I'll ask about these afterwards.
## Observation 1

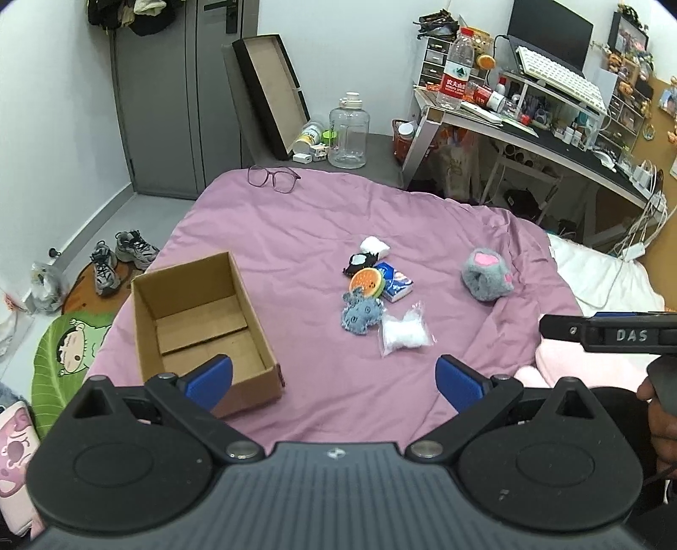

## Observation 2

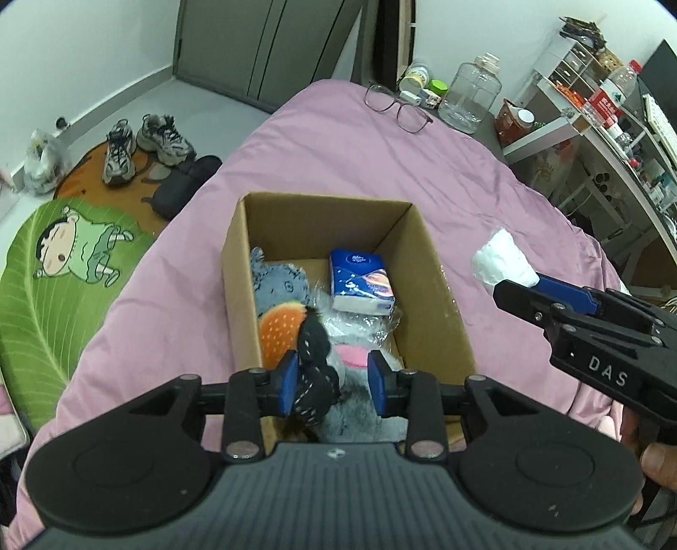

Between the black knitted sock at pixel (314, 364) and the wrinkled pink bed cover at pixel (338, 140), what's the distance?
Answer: 37.8 centimetres
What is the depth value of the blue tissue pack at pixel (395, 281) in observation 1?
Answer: 51.5 centimetres
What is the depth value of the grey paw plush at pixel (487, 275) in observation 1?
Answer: 49.3 centimetres
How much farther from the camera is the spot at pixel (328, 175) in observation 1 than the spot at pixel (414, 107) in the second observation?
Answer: 24.4 centimetres
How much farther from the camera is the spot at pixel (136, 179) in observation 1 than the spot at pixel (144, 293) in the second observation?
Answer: 121.4 centimetres
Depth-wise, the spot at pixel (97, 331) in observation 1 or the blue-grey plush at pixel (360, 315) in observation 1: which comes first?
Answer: The blue-grey plush at pixel (360, 315) in observation 1
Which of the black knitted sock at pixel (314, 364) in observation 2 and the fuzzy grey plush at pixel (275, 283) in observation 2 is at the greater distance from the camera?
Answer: The fuzzy grey plush
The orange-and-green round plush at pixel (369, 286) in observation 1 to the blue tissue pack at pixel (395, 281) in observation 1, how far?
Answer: 5.7 centimetres
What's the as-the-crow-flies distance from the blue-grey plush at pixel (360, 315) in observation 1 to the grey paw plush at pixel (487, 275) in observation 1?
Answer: 23.1 centimetres
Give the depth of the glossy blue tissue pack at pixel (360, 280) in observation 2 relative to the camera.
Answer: 27.3 centimetres
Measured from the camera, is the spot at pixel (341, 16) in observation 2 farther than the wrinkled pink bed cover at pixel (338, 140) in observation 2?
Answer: Yes
